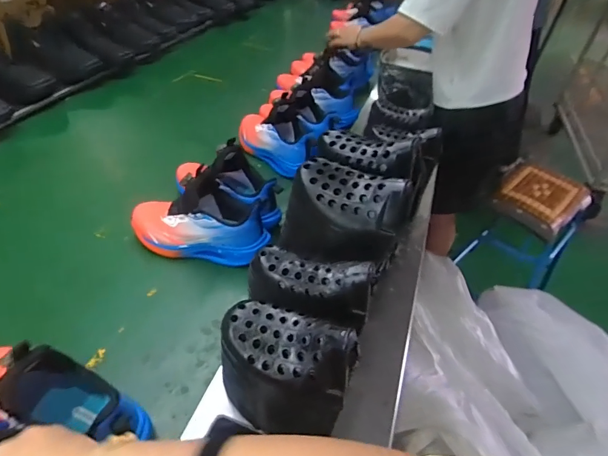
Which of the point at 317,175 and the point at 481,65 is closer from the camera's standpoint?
the point at 317,175

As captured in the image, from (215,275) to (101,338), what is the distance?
0.640 ft

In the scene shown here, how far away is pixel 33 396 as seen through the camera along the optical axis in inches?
18.51

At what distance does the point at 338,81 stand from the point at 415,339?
77.6 centimetres

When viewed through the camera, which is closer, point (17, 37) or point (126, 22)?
point (17, 37)

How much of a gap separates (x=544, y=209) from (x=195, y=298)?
1.228m

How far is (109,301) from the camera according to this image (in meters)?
0.646

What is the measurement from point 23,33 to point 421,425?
148.5cm

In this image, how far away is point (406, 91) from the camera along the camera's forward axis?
127.9 centimetres

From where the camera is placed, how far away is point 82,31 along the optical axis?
4.200ft

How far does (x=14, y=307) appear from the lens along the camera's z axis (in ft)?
2.032

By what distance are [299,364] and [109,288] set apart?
16.39 inches

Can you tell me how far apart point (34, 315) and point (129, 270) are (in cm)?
14.9

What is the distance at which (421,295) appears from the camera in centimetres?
114.2

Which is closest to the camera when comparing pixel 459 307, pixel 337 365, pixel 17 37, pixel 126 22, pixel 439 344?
pixel 337 365

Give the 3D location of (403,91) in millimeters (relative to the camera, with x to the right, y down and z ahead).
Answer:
(324, -444, 1291)

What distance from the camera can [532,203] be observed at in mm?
1353

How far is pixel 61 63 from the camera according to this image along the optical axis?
46.17 inches

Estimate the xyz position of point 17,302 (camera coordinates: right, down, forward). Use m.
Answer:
(-0.453, 0.118, 0.626)

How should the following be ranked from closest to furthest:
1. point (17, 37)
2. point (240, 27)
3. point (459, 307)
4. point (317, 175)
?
point (317, 175) < point (459, 307) < point (17, 37) < point (240, 27)

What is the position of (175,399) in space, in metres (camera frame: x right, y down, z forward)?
(-0.170, 0.228, 0.526)

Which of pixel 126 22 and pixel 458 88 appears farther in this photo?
pixel 126 22

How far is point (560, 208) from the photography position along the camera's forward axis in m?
1.426
